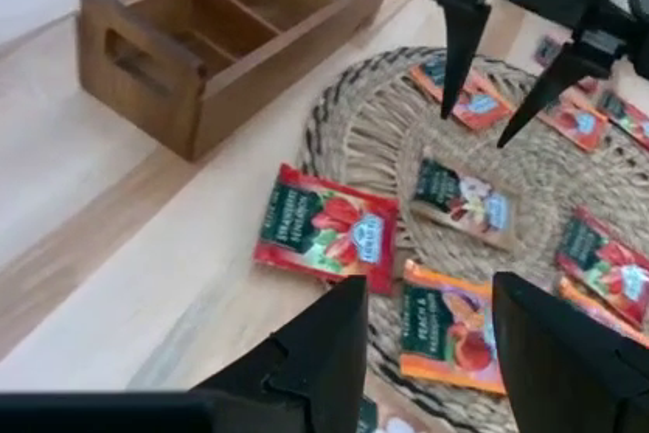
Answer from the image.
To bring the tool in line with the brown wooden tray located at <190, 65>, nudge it left.
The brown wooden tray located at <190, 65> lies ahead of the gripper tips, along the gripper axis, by 5.7 inches.
